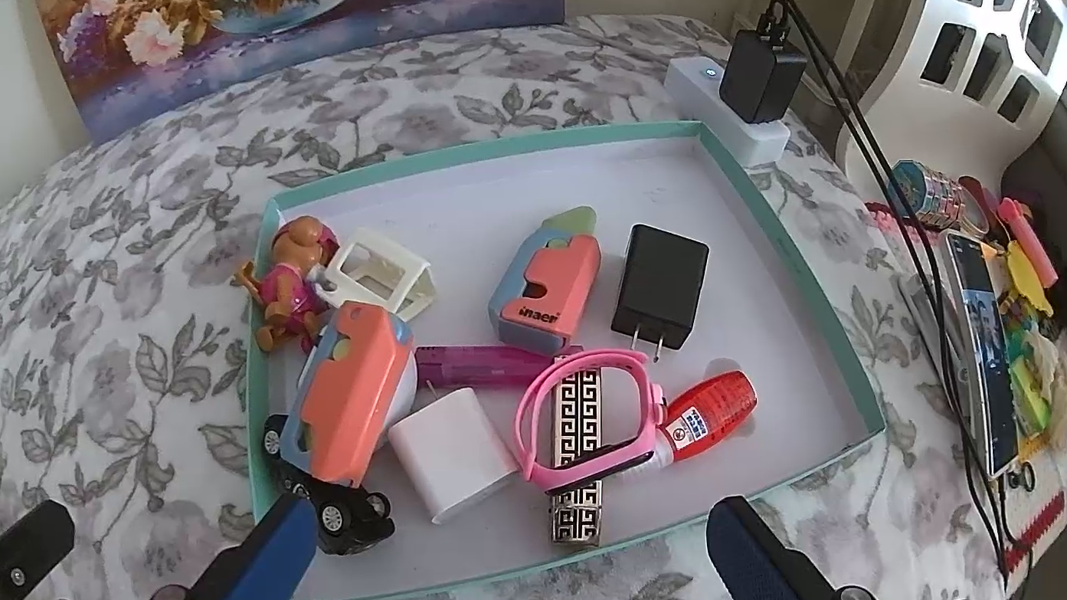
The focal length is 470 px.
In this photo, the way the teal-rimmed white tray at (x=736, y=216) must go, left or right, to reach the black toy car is left.
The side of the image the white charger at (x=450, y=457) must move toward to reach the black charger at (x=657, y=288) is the right.
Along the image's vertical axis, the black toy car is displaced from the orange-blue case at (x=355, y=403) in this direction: down.
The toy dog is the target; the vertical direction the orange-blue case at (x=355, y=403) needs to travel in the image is up.
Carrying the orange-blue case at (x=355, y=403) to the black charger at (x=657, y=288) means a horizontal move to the right in the frame.
